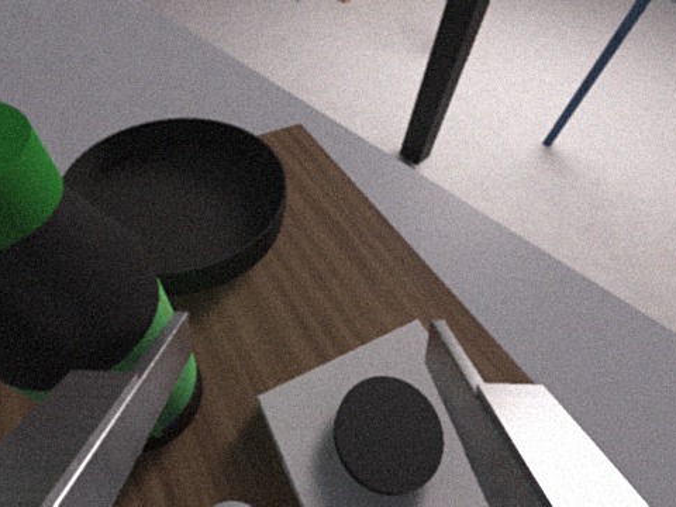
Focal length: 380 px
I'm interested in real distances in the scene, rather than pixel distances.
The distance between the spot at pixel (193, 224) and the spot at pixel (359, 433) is 0.15 m.
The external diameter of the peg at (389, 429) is 0.04 m.
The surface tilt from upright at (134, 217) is 90 deg.
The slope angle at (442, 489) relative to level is 0 deg.
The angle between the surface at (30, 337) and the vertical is 21 deg.
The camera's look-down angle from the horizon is 52 deg.
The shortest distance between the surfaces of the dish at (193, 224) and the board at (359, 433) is 0.07 m.
